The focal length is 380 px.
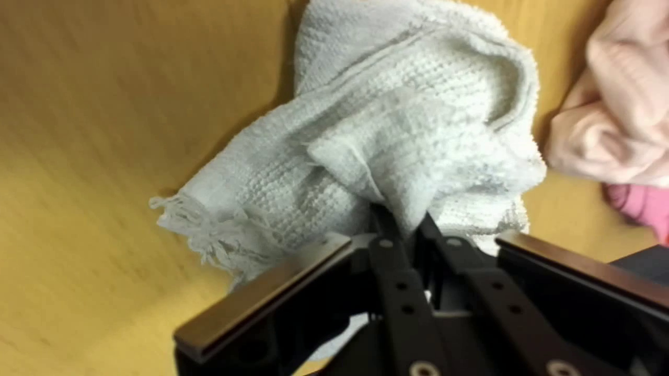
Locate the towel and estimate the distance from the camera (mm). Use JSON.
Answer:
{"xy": [377, 141], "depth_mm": 143}

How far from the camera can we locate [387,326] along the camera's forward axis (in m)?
0.080

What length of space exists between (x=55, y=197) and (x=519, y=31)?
0.776 feet

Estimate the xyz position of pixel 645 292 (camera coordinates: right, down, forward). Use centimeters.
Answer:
(7.6, 2.5, 9.4)

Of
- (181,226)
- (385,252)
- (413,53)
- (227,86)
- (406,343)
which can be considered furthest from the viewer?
(181,226)

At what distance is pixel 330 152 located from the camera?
145 millimetres

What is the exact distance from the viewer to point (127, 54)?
0.489 feet

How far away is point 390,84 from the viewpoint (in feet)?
0.479

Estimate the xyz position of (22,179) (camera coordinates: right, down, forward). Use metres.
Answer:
(-0.139, -0.004, 0.171)

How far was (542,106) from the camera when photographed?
8.87 inches

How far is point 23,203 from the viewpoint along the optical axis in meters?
0.178

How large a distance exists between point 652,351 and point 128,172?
20.0cm

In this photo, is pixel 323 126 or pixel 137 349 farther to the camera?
pixel 137 349

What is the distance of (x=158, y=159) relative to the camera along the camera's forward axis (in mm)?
181

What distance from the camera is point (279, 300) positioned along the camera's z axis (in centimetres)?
9.6

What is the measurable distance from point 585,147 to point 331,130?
0.170m

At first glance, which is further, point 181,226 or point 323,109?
point 181,226

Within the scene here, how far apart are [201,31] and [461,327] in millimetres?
139
